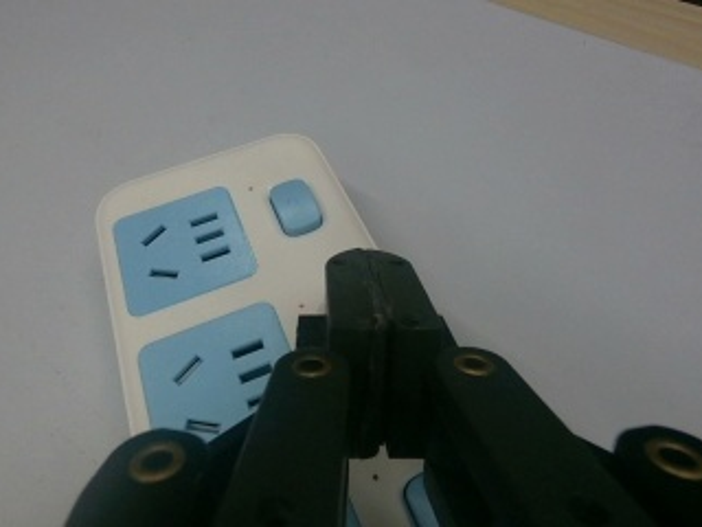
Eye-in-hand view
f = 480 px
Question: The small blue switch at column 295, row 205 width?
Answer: 1.1 cm.

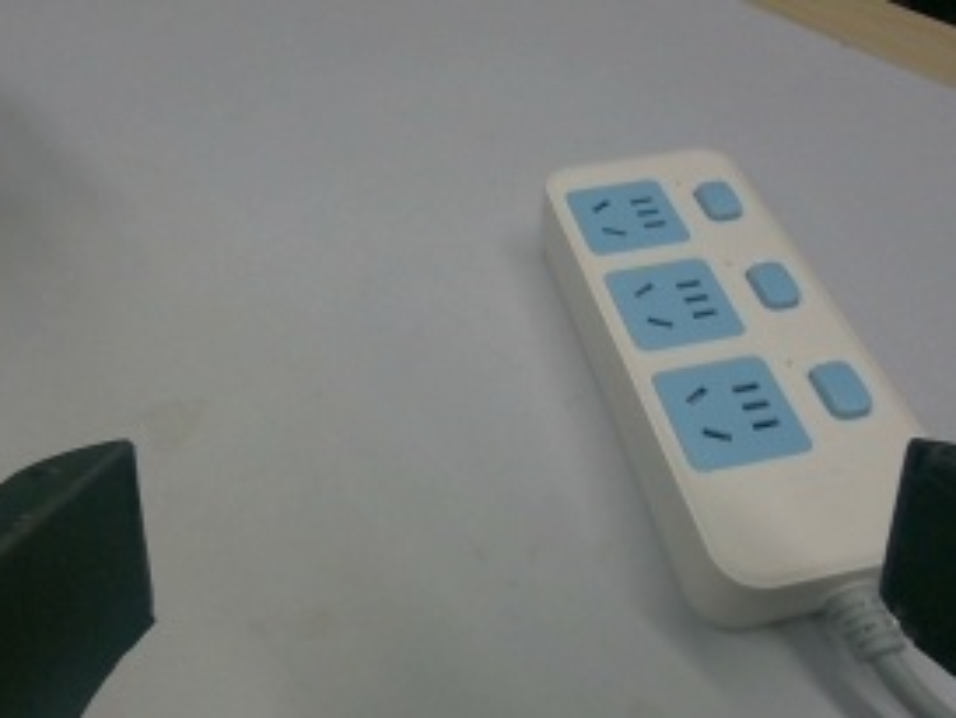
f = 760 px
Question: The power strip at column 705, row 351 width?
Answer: 7.3 cm.

